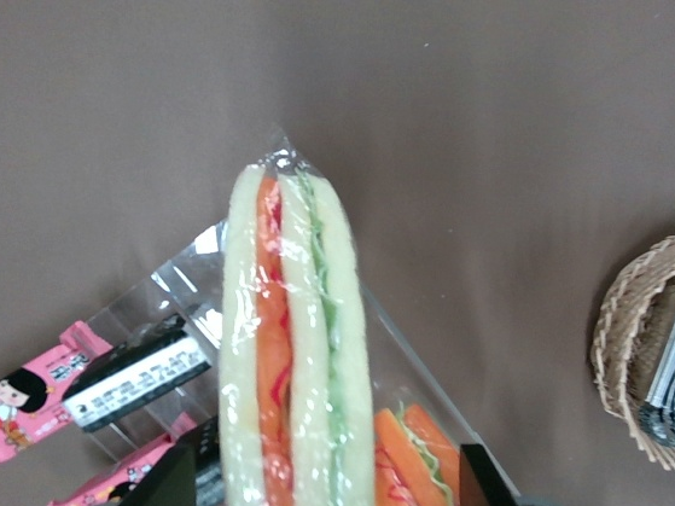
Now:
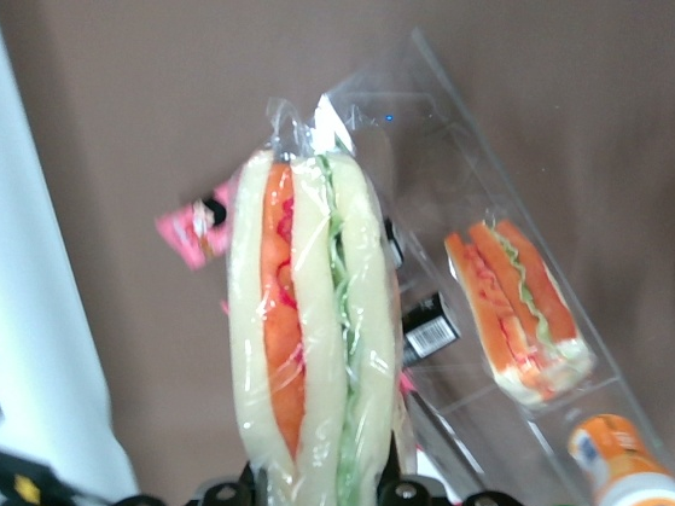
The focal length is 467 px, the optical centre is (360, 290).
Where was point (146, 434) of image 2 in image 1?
out of view
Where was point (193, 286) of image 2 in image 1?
[12, 468]
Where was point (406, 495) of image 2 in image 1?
on the gripper
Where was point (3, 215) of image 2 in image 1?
out of view
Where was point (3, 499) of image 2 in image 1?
out of view
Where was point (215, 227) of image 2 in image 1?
[30, 408]
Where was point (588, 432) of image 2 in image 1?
out of view
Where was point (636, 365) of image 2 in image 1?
[559, 489]
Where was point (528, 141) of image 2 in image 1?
[423, 267]
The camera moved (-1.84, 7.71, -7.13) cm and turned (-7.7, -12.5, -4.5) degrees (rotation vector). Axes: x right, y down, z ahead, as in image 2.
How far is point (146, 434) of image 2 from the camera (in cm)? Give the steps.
In image 1: out of view, so can't triangulate
Depth by eye: about 61.4 cm
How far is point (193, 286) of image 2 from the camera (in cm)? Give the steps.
In image 1: (12, 468)
Lens distortion: small
Corrected for the turn = (12, 468) rotated by (7.7, 12.5, 4.5) degrees = (150, 363)
Disparity in y = 363 - 286 = 77 px
Pixels from centre = 363 - 290 = 73 px
Depth = (focal length * move down - pixels from centre * move ahead) / disparity = (467 * 7.71 - 73 * (-7.13)) / 77 = (3600.57 - (-520.49)) / 77 = 4121.06 / 77 = 53.5 cm
